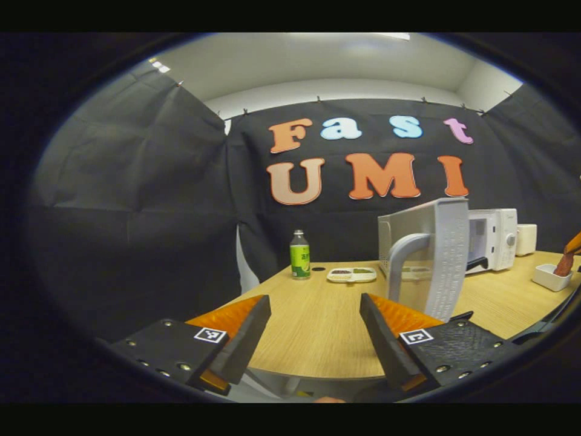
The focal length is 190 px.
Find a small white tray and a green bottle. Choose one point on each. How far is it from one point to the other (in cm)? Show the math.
Small white tray: pixel (341, 274), depth ≈ 63.6 cm
Green bottle: pixel (300, 247), depth ≈ 60.3 cm
Difference in the image plane ≈ 17.8 cm
Depth difference = 63.6 − 60.3 = 3.3 cm
Distance = √(difference in the image plane² + depth difference²) = √(17.8² + 3.3²) = 18.1 cm
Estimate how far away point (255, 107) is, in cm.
135.1
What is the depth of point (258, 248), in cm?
111.8
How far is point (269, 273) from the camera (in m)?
1.122
